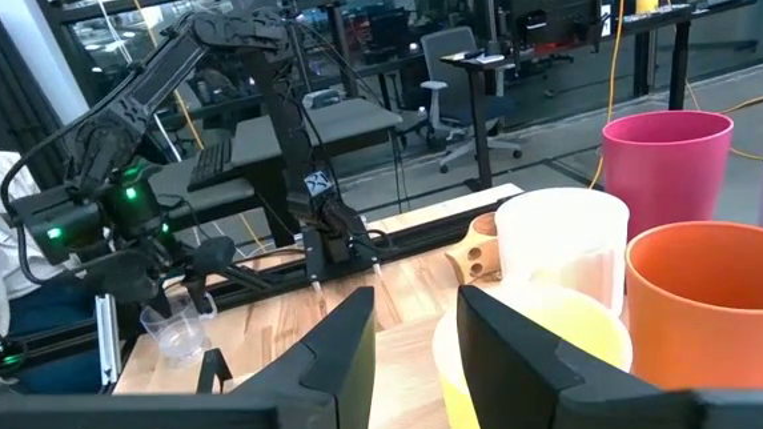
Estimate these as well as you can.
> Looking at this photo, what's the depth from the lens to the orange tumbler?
23.2 cm
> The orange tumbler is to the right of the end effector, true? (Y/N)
Y
